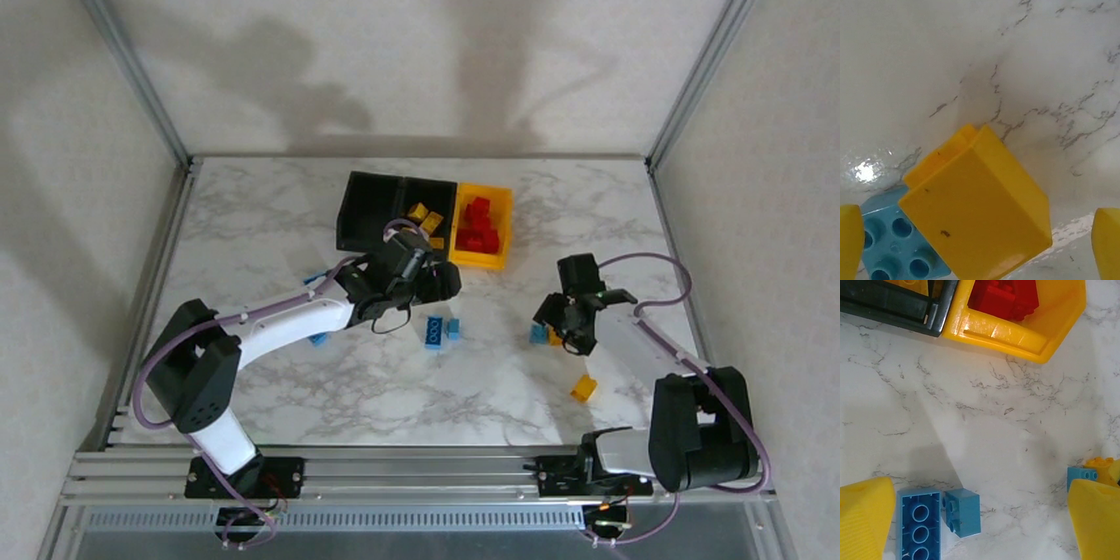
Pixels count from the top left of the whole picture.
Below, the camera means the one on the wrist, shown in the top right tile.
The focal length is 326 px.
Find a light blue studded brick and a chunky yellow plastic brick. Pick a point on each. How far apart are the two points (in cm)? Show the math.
Light blue studded brick: at (890, 249), depth ≈ 11.5 cm
Chunky yellow plastic brick: at (968, 228), depth ≈ 9.7 cm
Gap in the image plane ≈ 3.2 cm
Depth gap = 11.5 - 9.7 = 1.8 cm
Straight-line distance = √(gap in the image plane² + depth gap²) = √(3.2² + 1.8²) = 3.7 cm
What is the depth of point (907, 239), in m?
0.12
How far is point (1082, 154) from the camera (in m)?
0.12
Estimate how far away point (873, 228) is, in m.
0.12
